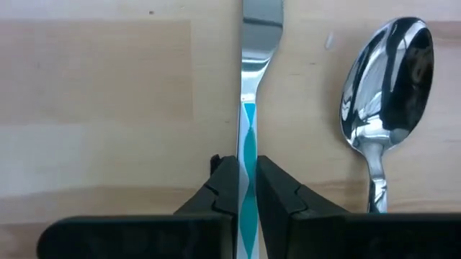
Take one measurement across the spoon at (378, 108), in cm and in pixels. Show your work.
Real size ~ 3.5 cm
Edge pixels: (341, 95), (417, 123)
Size in the image = sqrt((417 - 341)**2 + (123 - 95)**2) = 81 px
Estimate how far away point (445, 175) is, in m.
0.116
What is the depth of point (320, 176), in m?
0.111
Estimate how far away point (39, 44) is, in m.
0.095
